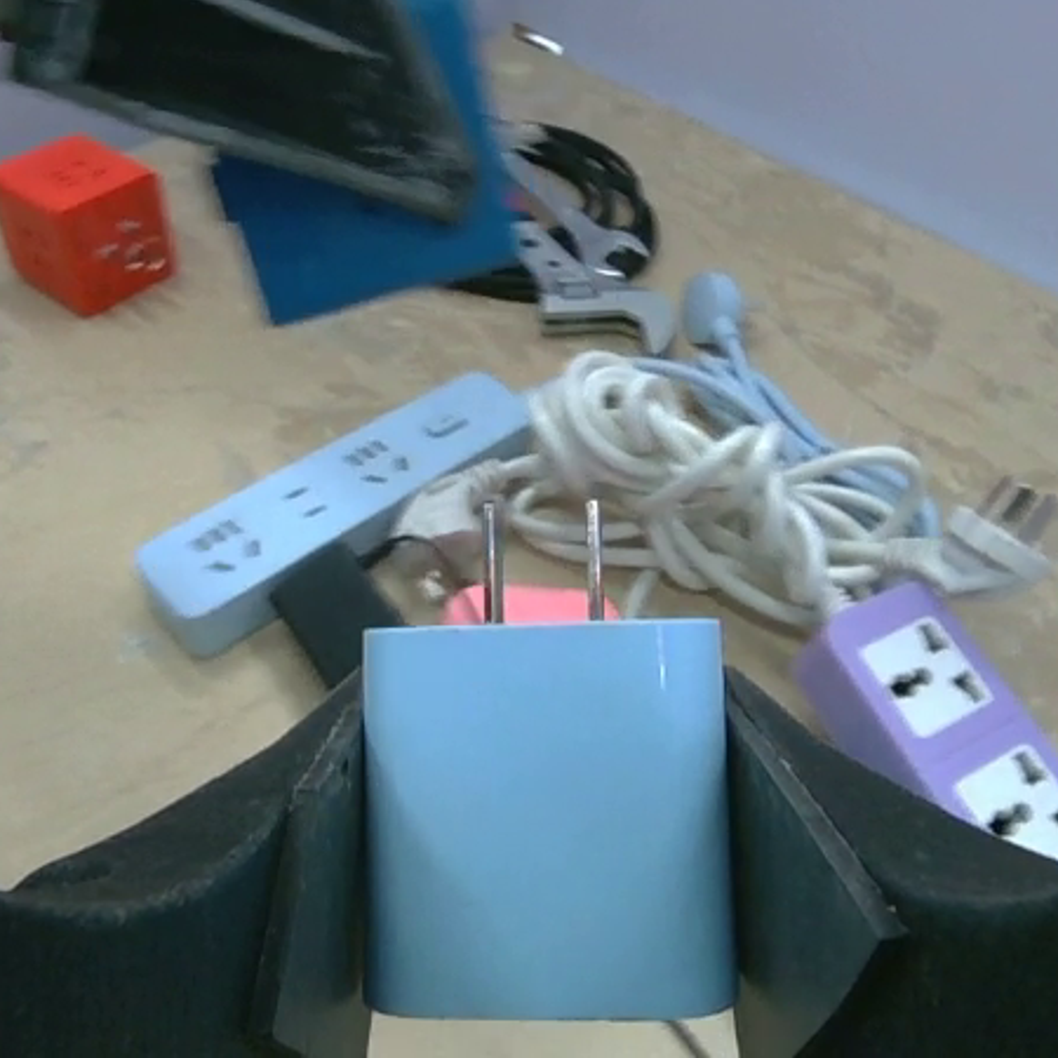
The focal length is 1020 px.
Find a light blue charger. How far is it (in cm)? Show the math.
Position in the image: (551, 915)
Opposite edges: (368, 822), (725, 818)
Size in pixels = √((725 - 368)² + (822 - 818)²) = 357 px
True size ≈ 3.9 cm
Distance from the camera = focal length · true size / size in pixels = 1020 · 3.9 / 357 = 11.1 cm
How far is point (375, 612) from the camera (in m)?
0.360
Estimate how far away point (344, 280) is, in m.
0.218
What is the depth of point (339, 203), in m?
0.209
